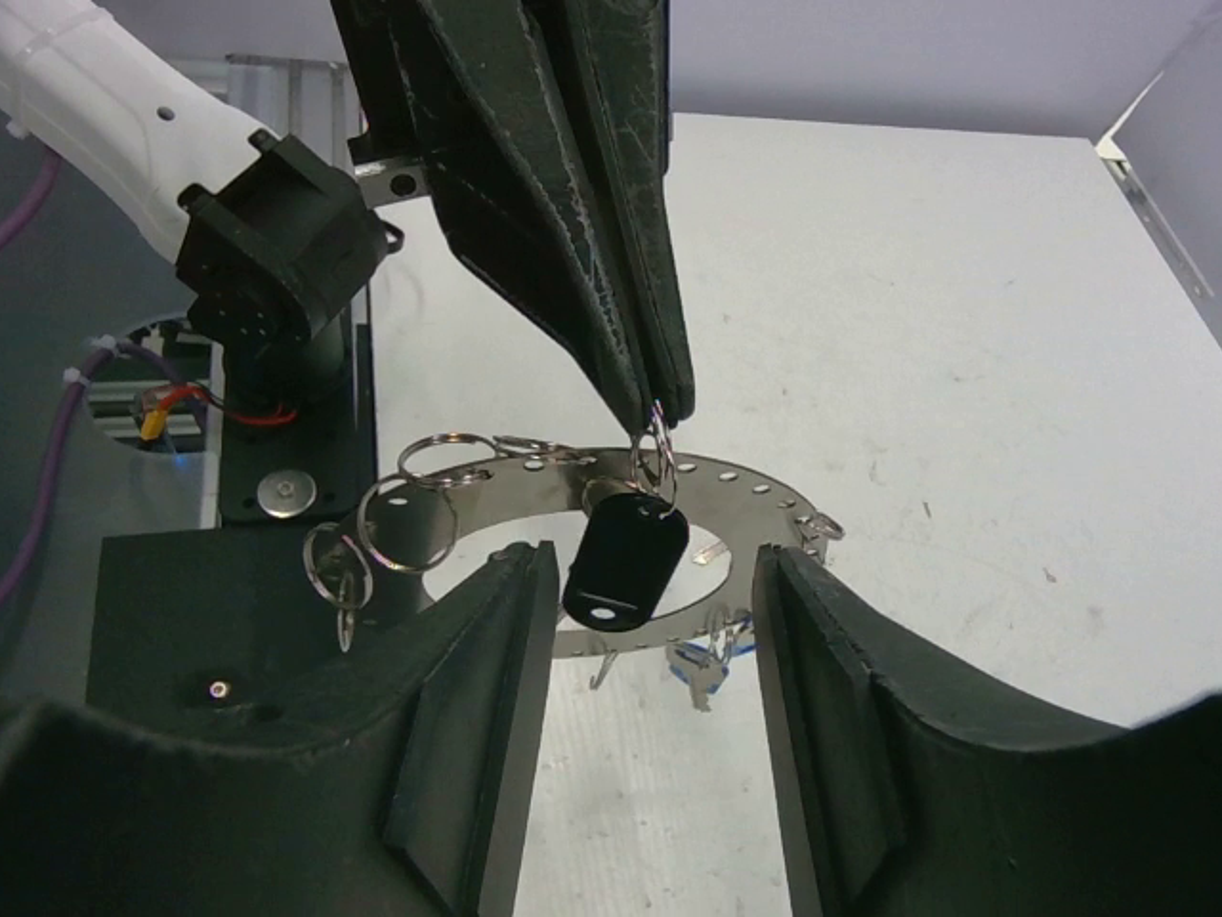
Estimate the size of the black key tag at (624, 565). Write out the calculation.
Real size ≈ 2.8 cm
Opposite edges: (600, 628), (652, 497)
Size in pixels = √((652 - 600)² + (628 - 497)²) = 141 px
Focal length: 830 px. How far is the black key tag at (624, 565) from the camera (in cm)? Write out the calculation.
Distance from the camera = focal length · real size / size in pixels = 830 · 2.8 / 141 = 16.5 cm
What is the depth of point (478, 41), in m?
0.145
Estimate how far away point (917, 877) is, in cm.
6.2
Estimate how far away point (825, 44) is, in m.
0.708
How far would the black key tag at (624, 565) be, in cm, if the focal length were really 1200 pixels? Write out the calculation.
Distance from the camera = focal length · real size / size in pixels = 1200 · 2.8 / 141 = 23.8 cm
